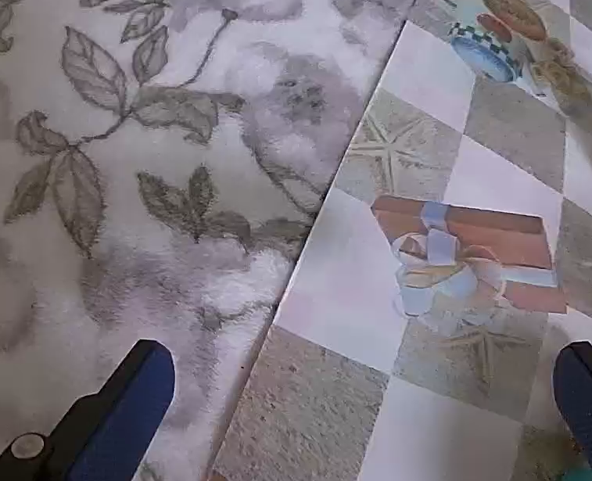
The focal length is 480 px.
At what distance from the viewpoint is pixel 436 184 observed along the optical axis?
206mm

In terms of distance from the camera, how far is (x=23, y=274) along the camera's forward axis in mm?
153

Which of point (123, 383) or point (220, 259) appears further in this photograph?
point (220, 259)

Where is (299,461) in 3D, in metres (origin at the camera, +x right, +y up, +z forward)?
(0.000, -0.076, 0.153)

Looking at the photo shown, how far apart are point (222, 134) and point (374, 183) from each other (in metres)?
0.07

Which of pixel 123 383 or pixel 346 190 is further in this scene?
pixel 346 190

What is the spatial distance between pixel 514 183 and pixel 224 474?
0.604 ft

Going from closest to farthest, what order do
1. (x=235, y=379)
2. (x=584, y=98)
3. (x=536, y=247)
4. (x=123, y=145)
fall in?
(x=235, y=379) < (x=123, y=145) < (x=536, y=247) < (x=584, y=98)

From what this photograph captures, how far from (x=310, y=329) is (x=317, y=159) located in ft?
0.23

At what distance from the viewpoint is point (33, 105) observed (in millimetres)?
175

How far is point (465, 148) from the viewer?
21.8 cm

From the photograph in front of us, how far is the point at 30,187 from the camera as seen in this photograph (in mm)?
164

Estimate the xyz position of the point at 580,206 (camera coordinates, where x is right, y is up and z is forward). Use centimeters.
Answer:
(15.3, 1.7, 22.5)

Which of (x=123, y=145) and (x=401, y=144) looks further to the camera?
(x=401, y=144)

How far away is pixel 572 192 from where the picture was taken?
0.23 meters

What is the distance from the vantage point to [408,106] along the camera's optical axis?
218 millimetres

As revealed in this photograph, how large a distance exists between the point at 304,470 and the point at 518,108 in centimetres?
21.4

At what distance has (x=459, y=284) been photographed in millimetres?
190

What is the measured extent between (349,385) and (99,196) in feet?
0.38

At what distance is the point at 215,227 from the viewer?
0.578ft

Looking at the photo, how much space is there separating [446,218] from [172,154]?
0.12 metres

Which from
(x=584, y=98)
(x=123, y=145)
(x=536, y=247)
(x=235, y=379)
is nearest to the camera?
(x=235, y=379)

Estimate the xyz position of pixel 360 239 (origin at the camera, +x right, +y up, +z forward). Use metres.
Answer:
(0.025, 0.000, 0.188)
